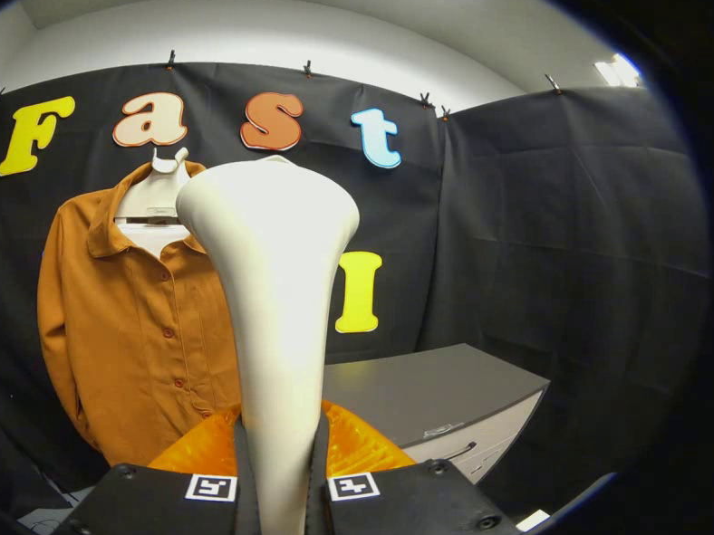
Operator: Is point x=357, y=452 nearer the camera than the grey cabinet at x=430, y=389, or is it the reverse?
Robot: point x=357, y=452
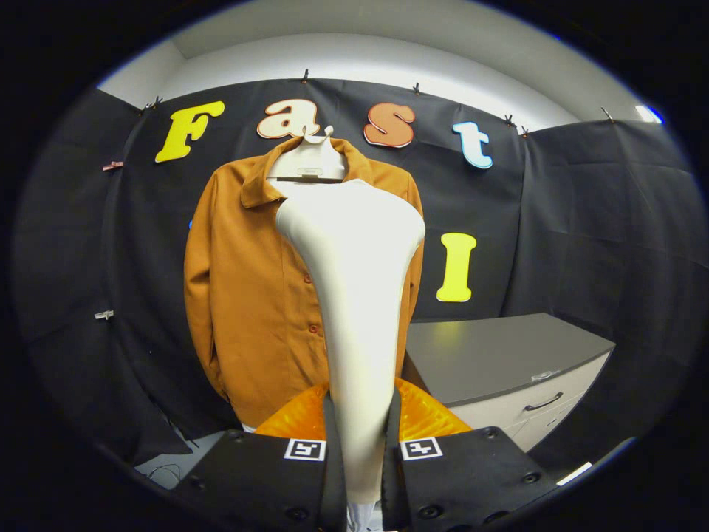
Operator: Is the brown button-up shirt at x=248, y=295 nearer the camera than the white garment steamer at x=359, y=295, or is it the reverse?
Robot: white garment steamer
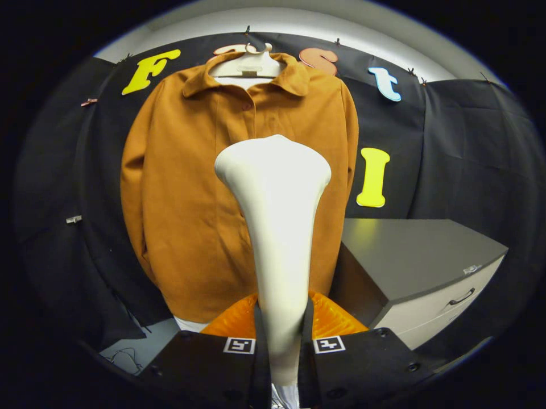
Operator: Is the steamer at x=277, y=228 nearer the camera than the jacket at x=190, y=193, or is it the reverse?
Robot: steamer
